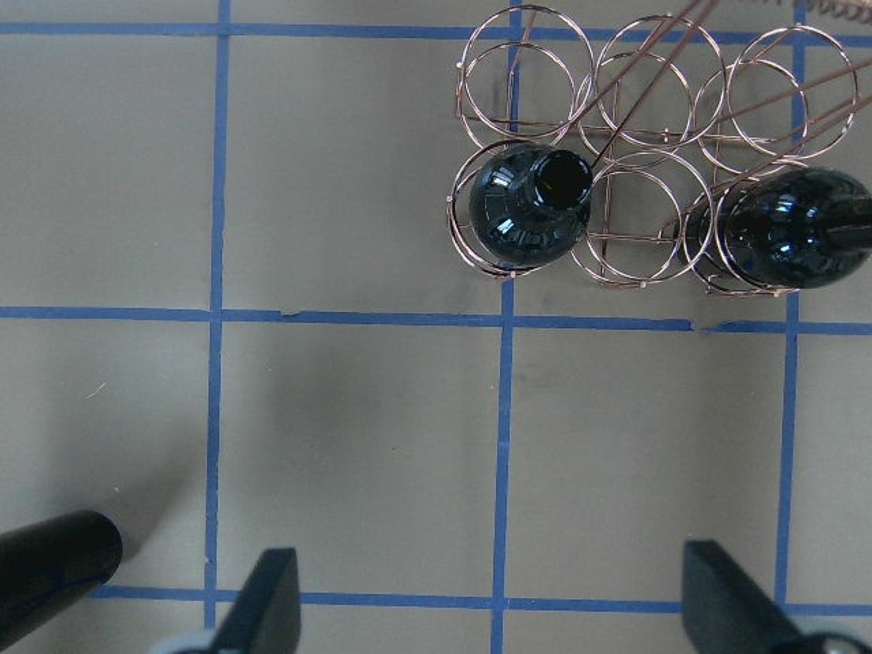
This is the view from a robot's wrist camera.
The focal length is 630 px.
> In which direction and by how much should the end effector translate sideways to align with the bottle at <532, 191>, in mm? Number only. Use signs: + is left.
-28
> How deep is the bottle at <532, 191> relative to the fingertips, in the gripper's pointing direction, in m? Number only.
0.126
